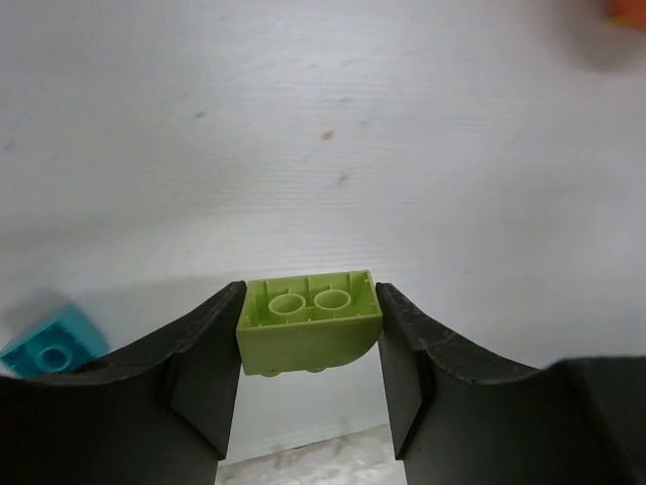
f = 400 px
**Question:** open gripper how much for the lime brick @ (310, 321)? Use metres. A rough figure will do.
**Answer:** About 0.05 metres, judging by the image.

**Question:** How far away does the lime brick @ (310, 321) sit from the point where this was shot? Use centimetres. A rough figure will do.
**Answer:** Roughly 13 centimetres from the viewpoint.

